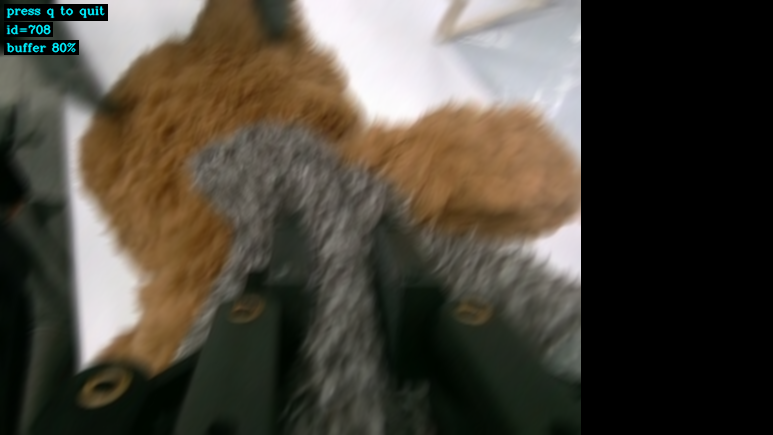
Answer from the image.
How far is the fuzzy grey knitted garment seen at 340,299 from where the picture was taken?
~7.8 cm
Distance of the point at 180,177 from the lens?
~16.1 cm
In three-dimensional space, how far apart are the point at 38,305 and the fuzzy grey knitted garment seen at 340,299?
~32.3 cm
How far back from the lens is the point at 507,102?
~27.7 cm
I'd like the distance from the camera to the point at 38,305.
~31.7 cm
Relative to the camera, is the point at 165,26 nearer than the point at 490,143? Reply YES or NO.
NO
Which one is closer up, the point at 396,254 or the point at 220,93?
The point at 396,254
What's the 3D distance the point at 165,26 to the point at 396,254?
~35.7 cm
